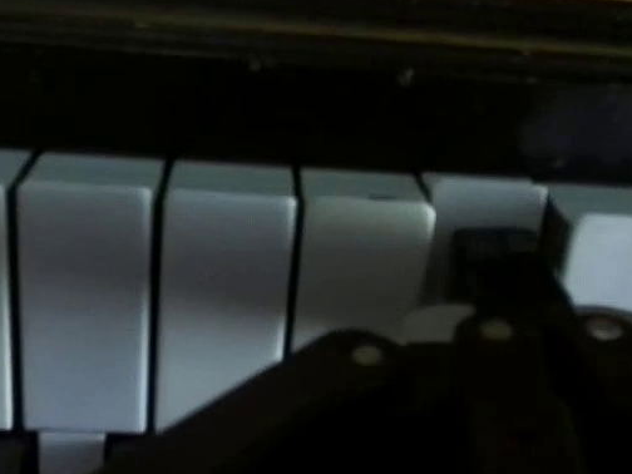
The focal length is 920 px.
The distance between the lens and point x=305, y=197 is 15.2 cm.
Out of point x=63, y=460 and point x=526, y=450, the one further from the camera is point x=63, y=460.
Point x=615, y=271 is at a depth of 16.1 cm.
Relative to the camera, point x=98, y=194 sits at a depth of 14.8 cm.
In the real scene, point x=63, y=460 and point x=305, y=197 are separated by 6.5 cm, point to point.
